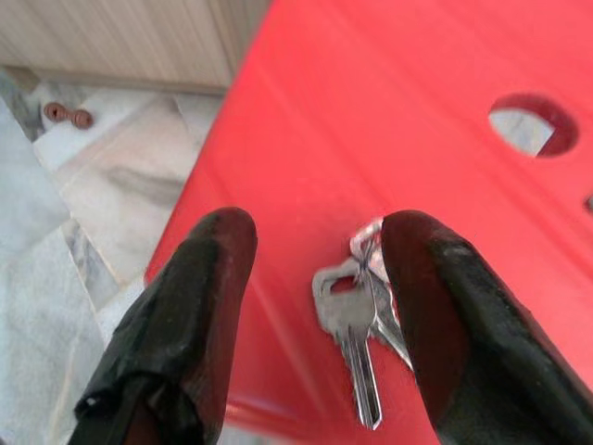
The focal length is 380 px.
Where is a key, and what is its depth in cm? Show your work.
Position in the image: (346, 312)
Opposite edges: (338, 266), (364, 425)
Apparent span = √((364 − 338)² + (425 − 266)²) = 161 px
True span ≈ 4.7 cm
Depth = focal length × true span ÷ apparent span = 380 × 4.7 ÷ 161 = 11.1 cm
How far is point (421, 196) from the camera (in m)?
0.133
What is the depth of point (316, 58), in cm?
16.9
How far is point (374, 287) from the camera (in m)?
0.124
